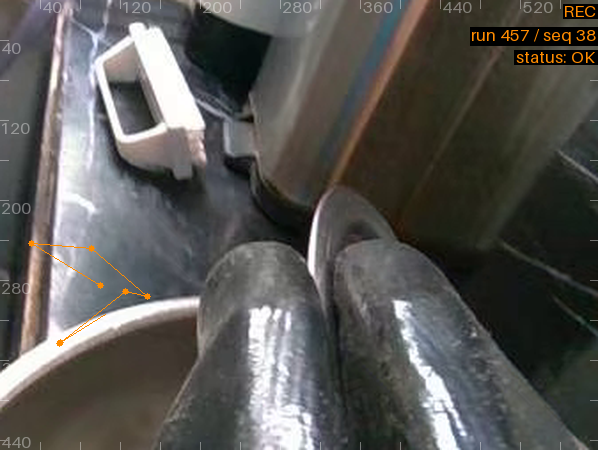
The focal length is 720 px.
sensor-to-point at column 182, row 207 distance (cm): 28
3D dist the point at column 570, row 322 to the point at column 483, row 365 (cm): 29
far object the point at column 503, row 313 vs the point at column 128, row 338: point at column 503, row 313
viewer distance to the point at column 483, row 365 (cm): 7
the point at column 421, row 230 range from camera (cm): 30
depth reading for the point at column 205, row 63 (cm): 36
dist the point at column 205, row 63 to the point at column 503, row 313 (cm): 19
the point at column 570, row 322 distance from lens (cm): 33
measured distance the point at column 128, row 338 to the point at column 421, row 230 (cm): 16
